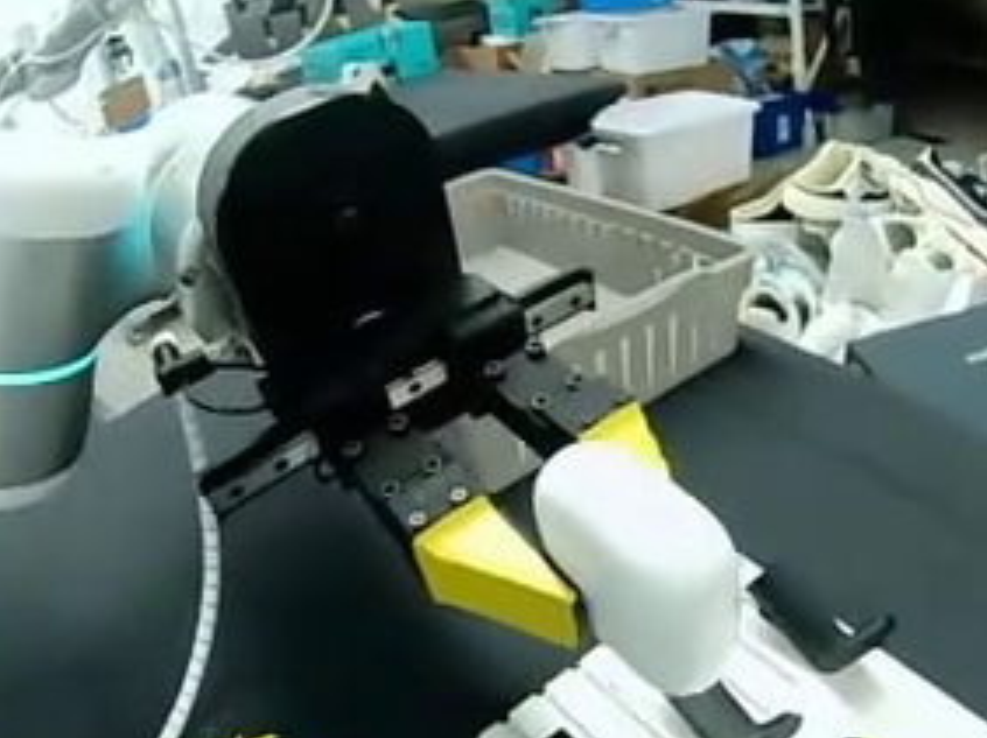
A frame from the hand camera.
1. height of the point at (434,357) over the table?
18.1 cm.
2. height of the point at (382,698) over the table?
0.0 cm.
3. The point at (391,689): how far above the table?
0.0 cm.
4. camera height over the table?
28.2 cm.
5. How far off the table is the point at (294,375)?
18.7 cm.
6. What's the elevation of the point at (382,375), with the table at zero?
18.4 cm.
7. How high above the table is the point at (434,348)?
18.3 cm.
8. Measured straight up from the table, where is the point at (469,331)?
18.6 cm.
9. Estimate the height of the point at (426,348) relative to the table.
18.5 cm.
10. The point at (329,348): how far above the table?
18.8 cm.
